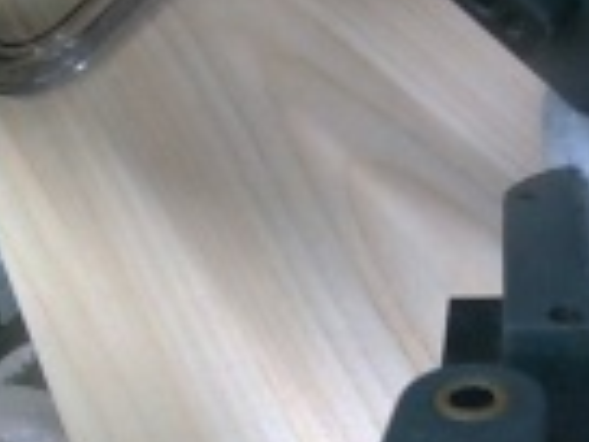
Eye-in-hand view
depth to pixel 36,97 (mm): 247
distance from camera to pixel 28,361 (mm): 340
pixel 296,227 / pixel 36,97 distance (mm): 100
distance from camera to pixel 296,227 (mm): 174
pixel 275,270 depth (mm): 173
pixel 175,266 distance from lens (mm): 189
